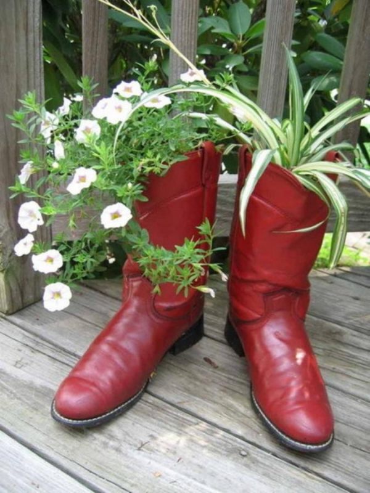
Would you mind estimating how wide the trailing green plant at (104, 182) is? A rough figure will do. 24cm
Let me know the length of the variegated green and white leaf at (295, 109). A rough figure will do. 13cm
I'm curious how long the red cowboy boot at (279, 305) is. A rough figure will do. 33cm
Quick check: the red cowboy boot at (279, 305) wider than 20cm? no
